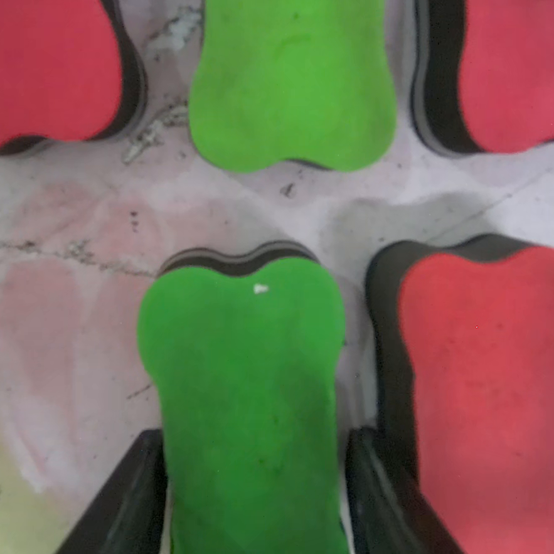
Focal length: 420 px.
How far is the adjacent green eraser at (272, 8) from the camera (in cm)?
7.0
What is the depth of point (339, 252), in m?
0.097
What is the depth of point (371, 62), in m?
0.072
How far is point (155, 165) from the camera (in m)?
0.092
